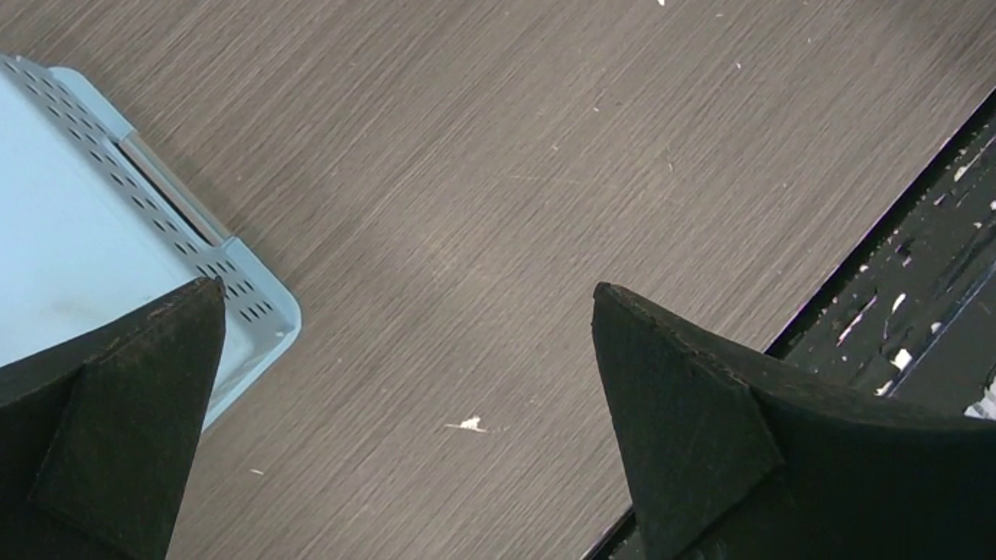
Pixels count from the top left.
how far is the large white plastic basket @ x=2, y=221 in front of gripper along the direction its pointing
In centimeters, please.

Roughly 8.6 centimeters

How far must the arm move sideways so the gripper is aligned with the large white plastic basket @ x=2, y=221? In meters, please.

Left 0.174 meters

